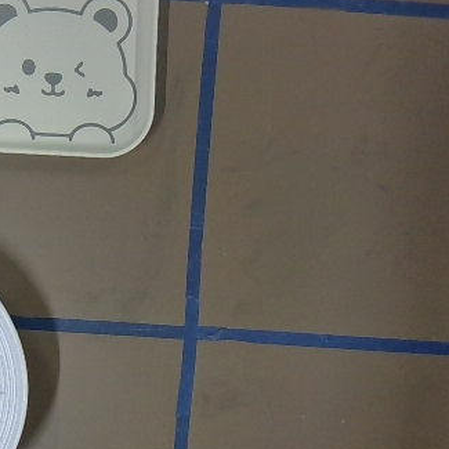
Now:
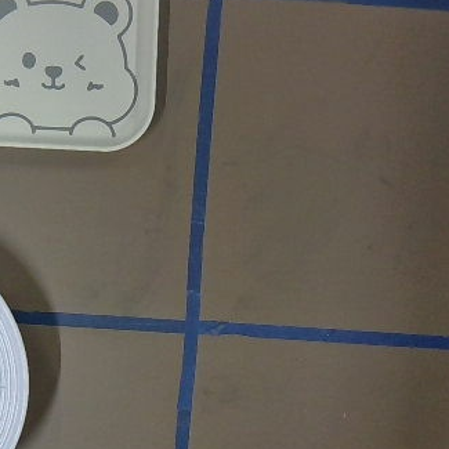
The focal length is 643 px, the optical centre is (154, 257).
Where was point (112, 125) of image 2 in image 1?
[111, 131]
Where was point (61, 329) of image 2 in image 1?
[60, 335]
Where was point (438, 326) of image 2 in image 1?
[436, 332]
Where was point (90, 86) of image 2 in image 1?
[89, 93]
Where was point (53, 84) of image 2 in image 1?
[52, 91]
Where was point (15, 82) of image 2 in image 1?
[15, 88]
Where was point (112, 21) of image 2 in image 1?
[112, 28]
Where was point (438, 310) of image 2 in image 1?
[436, 316]
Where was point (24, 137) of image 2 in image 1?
[23, 143]
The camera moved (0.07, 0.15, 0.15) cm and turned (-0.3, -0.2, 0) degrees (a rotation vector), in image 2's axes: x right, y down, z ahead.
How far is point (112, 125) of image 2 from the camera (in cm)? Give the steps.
Same point in image 1: (111, 131)
Lens distortion: small
Without the rotation = (111, 131) rotated by (0.3, 0.2, 0) degrees = (113, 128)
Parallax in y = 128 - 125 = 3 px, too small to triangulate
Depth by eye ≈ 44.8 cm
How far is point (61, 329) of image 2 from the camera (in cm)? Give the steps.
Same point in image 1: (60, 335)
Lens distortion: small
Without the rotation = (60, 335) rotated by (0.3, 0.2, 0) degrees = (62, 332)
Parallax in y = 332 - 329 = 3 px, too small to triangulate
Depth by eye ≈ 46.8 cm
